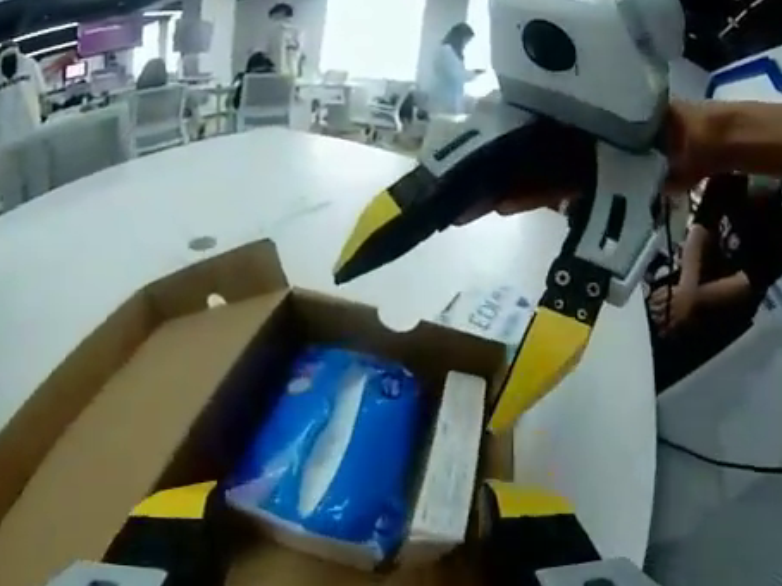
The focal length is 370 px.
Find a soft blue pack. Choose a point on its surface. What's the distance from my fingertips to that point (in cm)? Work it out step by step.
Where the fingertips would meet: at (335, 473), depth ≈ 12.4 cm
Soft blue pack: at (324, 466), depth ≈ 18.2 cm
Forward = object depth - fingertip depth = 18.2 - 12.4 = 5.8 cm
Right of the fingertips ≈ -0.7 cm
Down from the fingertips ≈ 1.9 cm
Distance = √(forward² + right² + down²) = √(5.8² + (-0.7)² + 1.9²) = 6.1 cm
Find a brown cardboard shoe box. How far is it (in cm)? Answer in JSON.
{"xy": [92, 431], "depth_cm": 20.3}
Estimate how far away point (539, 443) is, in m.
0.27
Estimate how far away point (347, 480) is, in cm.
17.8
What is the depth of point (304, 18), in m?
3.85
